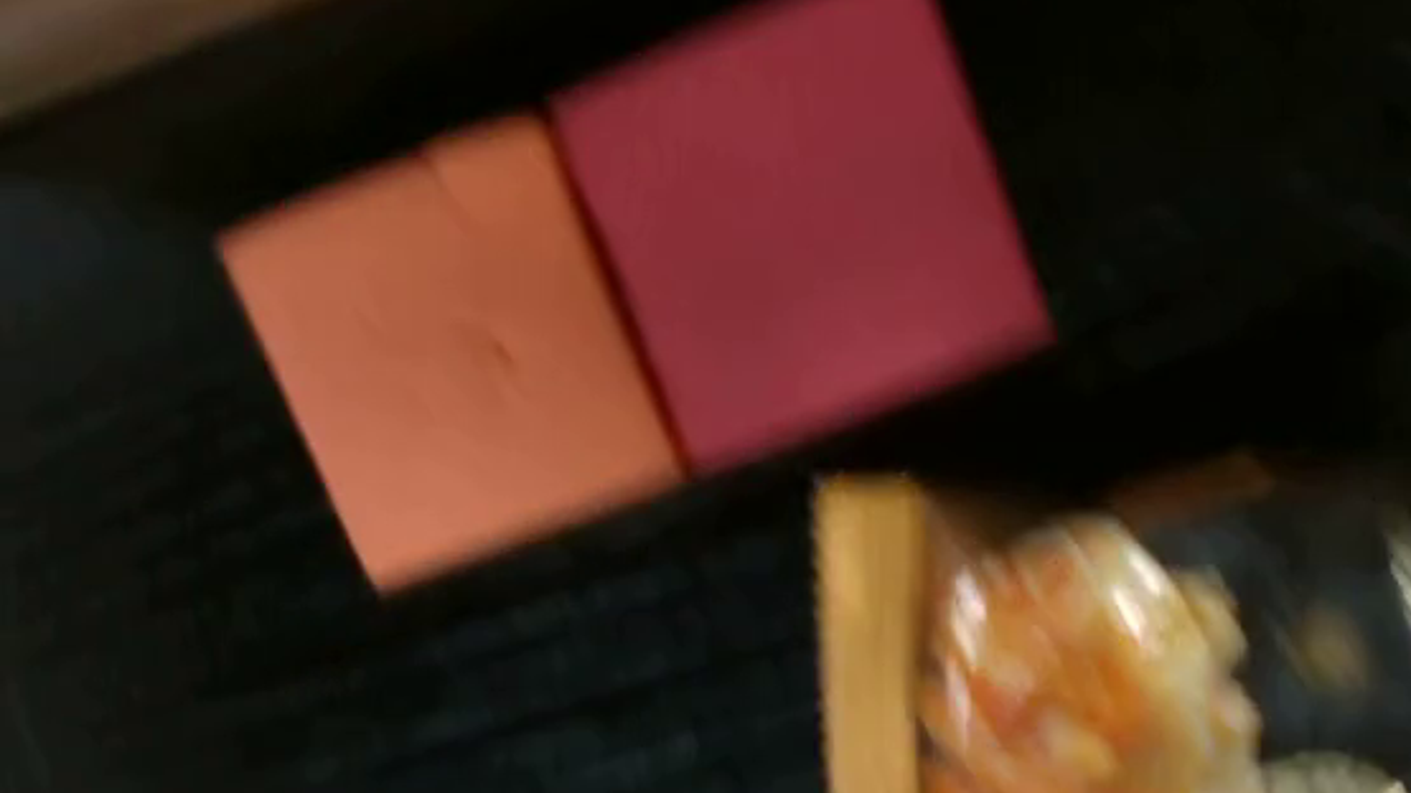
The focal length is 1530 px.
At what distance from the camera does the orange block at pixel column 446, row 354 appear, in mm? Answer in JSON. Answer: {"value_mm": 160}
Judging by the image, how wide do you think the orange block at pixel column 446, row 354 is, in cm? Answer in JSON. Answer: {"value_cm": 3.5}
